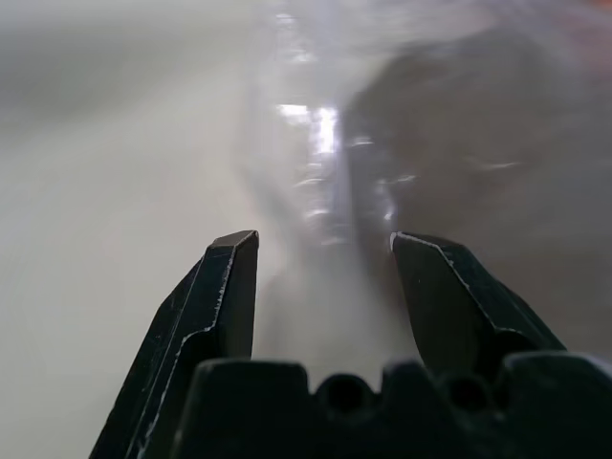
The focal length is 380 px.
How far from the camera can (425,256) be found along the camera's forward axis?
84mm

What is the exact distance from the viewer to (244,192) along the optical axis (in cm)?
15.3

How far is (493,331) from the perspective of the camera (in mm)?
61

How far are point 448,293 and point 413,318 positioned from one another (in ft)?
0.067

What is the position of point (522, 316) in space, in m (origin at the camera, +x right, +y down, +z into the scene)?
(0.037, 0.015, 0.063)

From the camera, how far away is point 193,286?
2.71 inches

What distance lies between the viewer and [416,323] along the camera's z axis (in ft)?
0.290

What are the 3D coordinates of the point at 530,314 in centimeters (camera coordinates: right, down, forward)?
(3.9, 1.4, 6.4)

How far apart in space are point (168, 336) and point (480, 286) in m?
0.055

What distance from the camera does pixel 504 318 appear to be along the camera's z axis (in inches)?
2.43

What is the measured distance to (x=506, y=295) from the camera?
66mm

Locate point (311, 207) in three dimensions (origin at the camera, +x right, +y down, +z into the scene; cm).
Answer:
(0.4, -0.9, 15.3)

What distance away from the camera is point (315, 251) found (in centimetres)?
13.7

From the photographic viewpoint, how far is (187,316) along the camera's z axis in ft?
0.206
